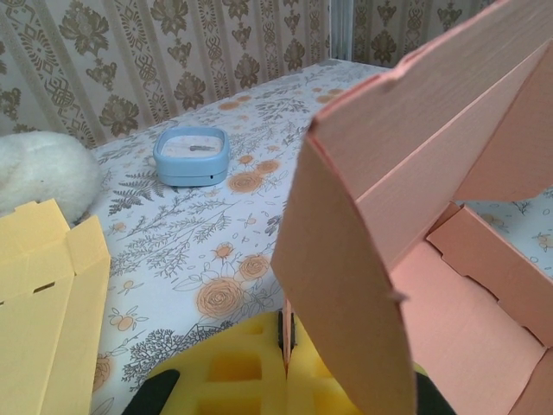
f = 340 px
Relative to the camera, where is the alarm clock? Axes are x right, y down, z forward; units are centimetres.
(-10.9, -6.6, 41.7)
